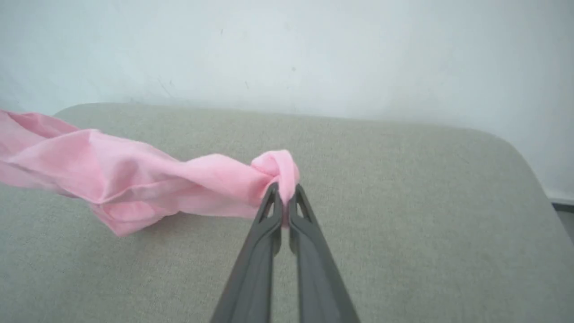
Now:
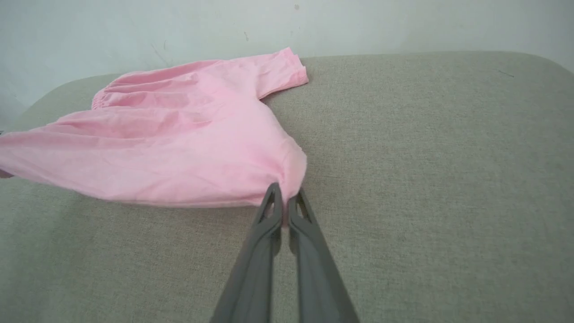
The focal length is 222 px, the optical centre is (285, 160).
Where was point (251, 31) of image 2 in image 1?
[252, 82]
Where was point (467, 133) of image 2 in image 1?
[420, 219]
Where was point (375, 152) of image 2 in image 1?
[342, 230]
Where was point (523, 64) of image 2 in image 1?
[481, 149]
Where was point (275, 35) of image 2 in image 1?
[273, 88]
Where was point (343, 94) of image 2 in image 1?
[324, 167]
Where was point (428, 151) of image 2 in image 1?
[385, 235]
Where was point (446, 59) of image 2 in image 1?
[416, 137]
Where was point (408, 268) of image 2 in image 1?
out of view
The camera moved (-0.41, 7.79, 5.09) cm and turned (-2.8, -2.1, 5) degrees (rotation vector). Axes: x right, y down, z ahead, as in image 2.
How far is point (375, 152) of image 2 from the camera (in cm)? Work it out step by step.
Match in image 1: (342, 230)
Lens distortion: small
Without the rotation = (342, 230) rotated by (2.8, 2.1, -5) degrees = (355, 213)
Disparity in y = 213 - 152 = 61 px
Pixels from centre = 213 - 160 = 53 px
Depth = (focal length * move down - pixels from centre * move ahead) / disparity = (222 * 7.79 - 53 * 5.09) / 61 = (1729.38 - 269.77) / 61 = 1459.61 / 61 = 23.9 cm
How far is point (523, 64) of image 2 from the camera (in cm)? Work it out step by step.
Match in image 1: (481, 149)
Lens distortion: too large to triangulate
Depth ~ 31.7 cm
